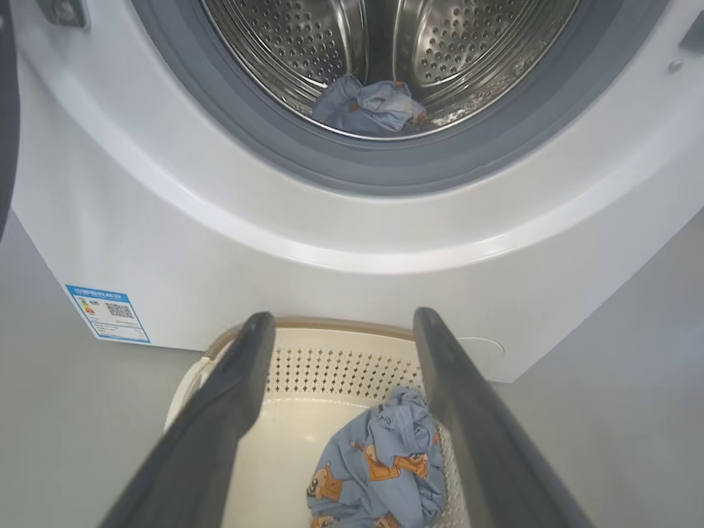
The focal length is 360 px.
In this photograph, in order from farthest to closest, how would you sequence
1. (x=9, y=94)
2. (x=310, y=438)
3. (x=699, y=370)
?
1. (x=699, y=370)
2. (x=310, y=438)
3. (x=9, y=94)

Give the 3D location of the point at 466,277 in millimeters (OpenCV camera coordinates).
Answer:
(114, 14, 364)

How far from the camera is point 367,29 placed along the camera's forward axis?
540mm

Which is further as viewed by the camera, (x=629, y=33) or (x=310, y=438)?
(x=310, y=438)

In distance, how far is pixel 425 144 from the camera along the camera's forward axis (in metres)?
0.32

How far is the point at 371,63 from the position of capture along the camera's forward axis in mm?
578

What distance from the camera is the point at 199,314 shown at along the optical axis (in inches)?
16.66

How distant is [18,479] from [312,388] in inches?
12.92

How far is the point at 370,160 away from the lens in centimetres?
29.6

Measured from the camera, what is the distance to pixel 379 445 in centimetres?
36.6

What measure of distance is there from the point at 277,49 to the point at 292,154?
1.295 feet

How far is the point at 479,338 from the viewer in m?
0.45

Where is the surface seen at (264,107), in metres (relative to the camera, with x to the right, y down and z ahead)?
(-0.073, -0.130, 0.296)

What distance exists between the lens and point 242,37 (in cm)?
55.5

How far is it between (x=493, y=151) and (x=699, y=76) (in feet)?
0.47

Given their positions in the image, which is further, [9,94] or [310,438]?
[310,438]

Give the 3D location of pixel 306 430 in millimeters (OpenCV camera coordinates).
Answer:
(-58, 209, 461)

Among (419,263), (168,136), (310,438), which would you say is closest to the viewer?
(168,136)

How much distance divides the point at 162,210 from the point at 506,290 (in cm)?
33.8

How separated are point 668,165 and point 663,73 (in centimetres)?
6.9

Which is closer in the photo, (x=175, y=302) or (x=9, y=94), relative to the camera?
(x=9, y=94)

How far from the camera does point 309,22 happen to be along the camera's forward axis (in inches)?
21.64

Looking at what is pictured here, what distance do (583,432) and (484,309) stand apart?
282 mm
